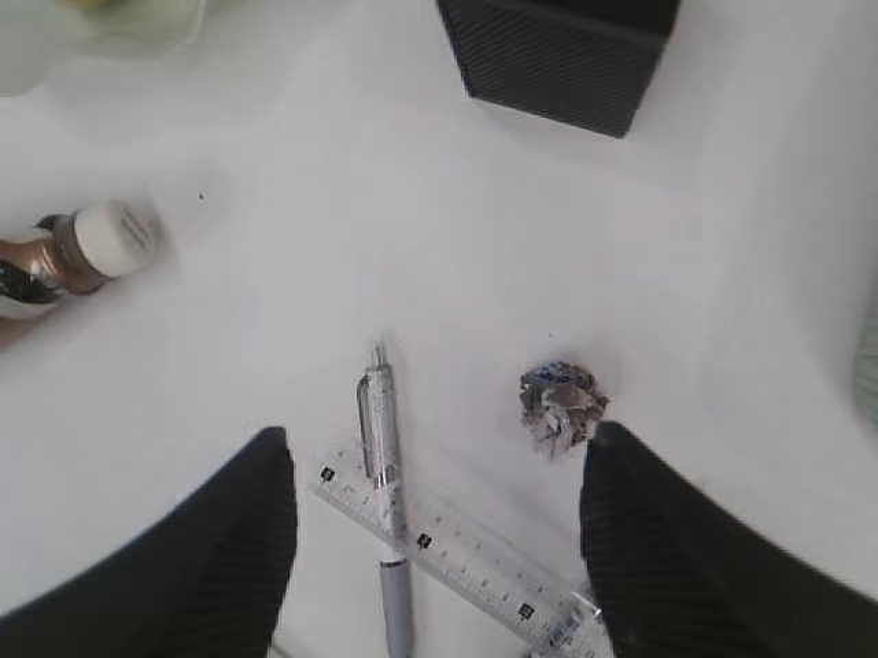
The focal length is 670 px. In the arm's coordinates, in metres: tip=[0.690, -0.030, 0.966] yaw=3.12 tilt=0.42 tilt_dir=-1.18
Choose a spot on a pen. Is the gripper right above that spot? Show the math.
Pen: pixel (376, 403)
Going straight down, the gripper lands at: (496, 342)
Offset right in the image ≈ -0.051 m
Offset up in the image ≈ -0.026 m
Image right, in the arm's axes = (cos(yaw), sin(yaw)) = (cos(3.12), sin(3.12)) = (-1.000, 0.022)
Image up, in the arm's axes = (-sin(yaw), cos(yaw)) = (-0.022, -1.000)
Move = offset right · image right + offset up · image up = -0.051 · (-1.000, 0.022) + (-0.026) · (-0.022, -1.000) = (0.052, 0.025) m
Goal = tip + move = (0.690, -0.030) + (0.052, 0.025) = (0.742, -0.005) m
Length of the move = √(0.052² + 0.025²) = 0.058 m
Lined up (within 0.02 m)? 0.058 ≥ 0.02, so no
